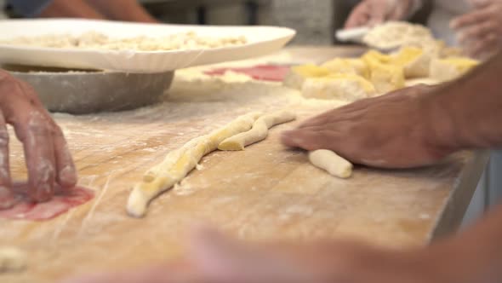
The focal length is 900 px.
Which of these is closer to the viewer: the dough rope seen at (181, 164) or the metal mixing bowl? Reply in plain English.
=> That would be the dough rope.
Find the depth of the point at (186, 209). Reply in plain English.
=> About 0.891 m from the camera.
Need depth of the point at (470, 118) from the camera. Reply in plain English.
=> That's 0.894 m.
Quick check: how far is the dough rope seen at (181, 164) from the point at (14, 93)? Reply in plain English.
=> Approximately 0.193 m.
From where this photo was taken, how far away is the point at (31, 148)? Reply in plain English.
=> Approximately 0.911 m.
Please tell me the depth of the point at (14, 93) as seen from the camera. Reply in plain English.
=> It's about 0.954 m away.
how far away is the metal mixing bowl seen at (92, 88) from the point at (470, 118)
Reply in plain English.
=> About 0.581 m apart.
